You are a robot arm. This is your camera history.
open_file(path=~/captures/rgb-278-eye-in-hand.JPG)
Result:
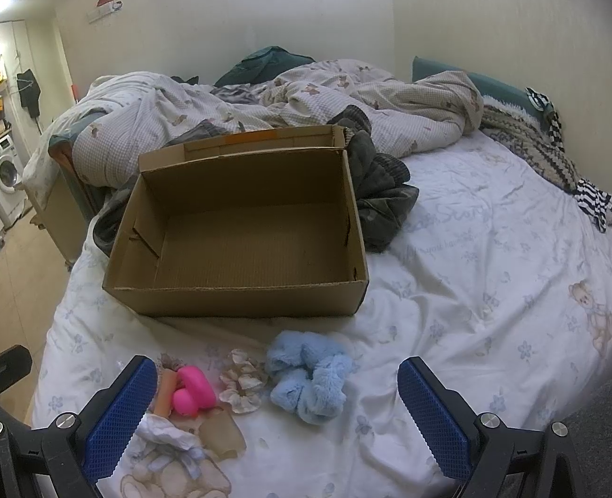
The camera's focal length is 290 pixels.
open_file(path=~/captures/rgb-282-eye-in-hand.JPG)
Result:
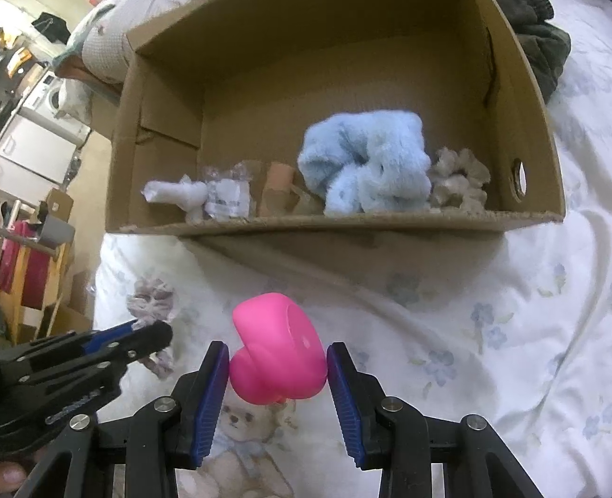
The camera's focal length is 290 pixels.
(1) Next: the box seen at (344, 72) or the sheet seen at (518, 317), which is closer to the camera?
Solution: the sheet
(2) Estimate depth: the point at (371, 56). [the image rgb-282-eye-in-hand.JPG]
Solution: around 20.8 cm
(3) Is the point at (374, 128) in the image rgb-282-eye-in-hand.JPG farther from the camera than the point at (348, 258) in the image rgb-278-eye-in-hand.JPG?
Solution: no
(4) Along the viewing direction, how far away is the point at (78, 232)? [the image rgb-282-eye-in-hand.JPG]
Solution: around 141.8 cm
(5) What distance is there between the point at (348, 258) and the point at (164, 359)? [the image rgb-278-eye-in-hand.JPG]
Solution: around 24.9 cm
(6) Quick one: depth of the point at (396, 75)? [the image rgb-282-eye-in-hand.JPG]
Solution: around 19.9 cm
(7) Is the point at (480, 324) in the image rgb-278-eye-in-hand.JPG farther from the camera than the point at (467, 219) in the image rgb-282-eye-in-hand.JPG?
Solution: yes
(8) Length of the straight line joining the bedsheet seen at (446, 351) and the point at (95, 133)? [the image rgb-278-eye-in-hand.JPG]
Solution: around 77.5 cm
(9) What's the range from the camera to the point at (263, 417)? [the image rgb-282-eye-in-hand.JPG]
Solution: around 17.9 cm
